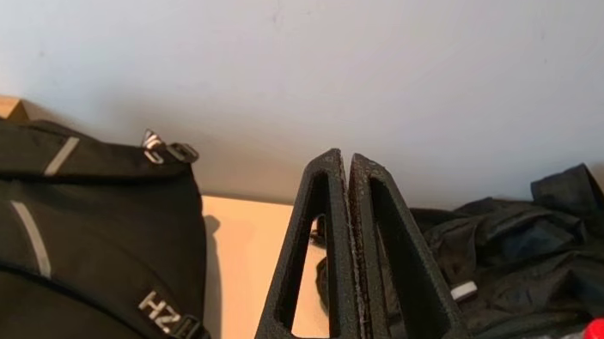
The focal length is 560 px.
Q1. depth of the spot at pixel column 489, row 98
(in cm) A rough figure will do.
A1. ~69cm

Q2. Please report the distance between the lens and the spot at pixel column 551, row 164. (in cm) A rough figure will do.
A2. ~74cm

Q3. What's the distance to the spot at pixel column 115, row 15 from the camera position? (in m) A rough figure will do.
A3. ~0.70m

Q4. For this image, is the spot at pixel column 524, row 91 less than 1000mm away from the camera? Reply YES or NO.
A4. YES

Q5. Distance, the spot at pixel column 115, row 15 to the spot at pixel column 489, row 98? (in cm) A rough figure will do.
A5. ~47cm

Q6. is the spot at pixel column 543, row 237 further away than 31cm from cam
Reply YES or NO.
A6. YES

